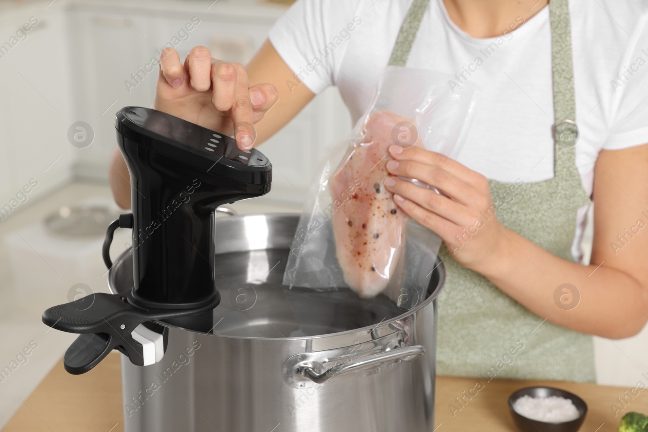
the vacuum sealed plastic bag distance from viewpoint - 979mm.
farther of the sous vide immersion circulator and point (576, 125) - Point (576, 125).
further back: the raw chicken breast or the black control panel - The raw chicken breast.
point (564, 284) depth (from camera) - 1072mm.
